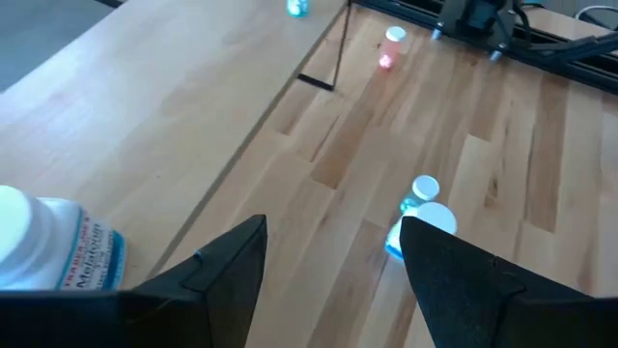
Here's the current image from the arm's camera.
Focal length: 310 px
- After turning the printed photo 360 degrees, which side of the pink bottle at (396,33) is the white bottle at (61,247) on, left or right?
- left
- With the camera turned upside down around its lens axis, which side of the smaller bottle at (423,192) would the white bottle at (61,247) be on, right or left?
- right
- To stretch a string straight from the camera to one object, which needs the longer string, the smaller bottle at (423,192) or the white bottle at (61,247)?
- the smaller bottle
